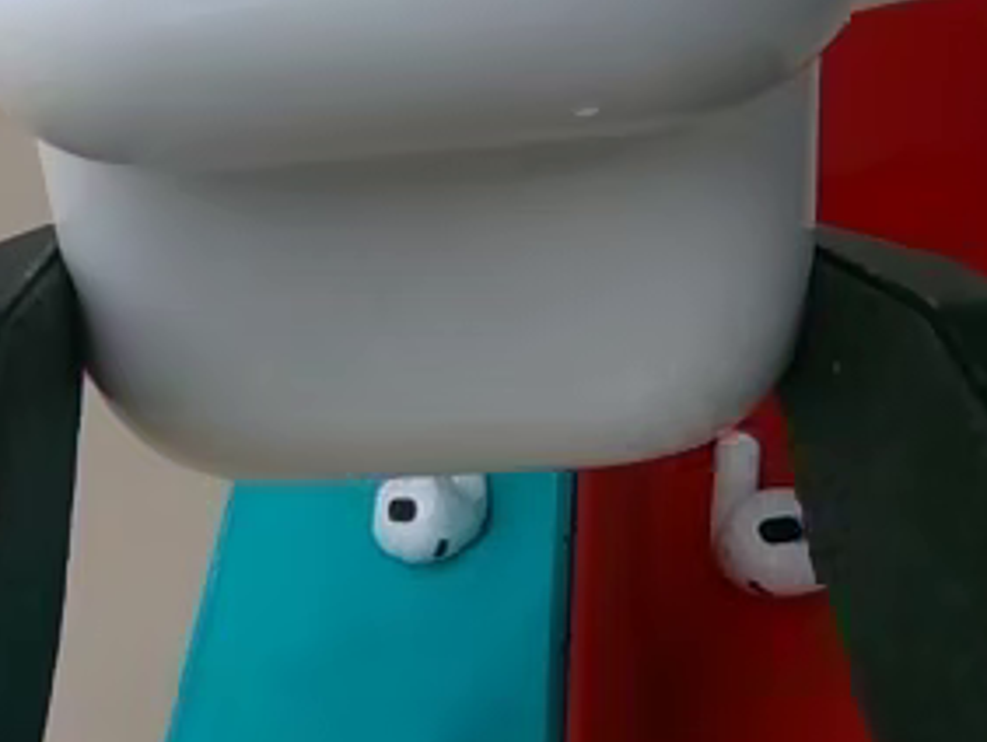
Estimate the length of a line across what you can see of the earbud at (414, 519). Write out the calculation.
True span ≈ 1.7 cm
Edge pixels: (376, 519), (484, 519)
Apparent span = 484 - 376 = 108 px
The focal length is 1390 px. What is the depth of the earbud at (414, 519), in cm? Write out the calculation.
Depth = focal length * true span / apparent span = 1390 * 1.7 / 108 = 21.9 cm
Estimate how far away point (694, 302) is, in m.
0.09
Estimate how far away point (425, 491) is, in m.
0.21
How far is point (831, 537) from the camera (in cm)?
8.7
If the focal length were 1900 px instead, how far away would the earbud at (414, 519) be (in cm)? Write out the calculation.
Depth = focal length * true span / apparent span = 1900 * 1.7 / 108 = 29.9 cm
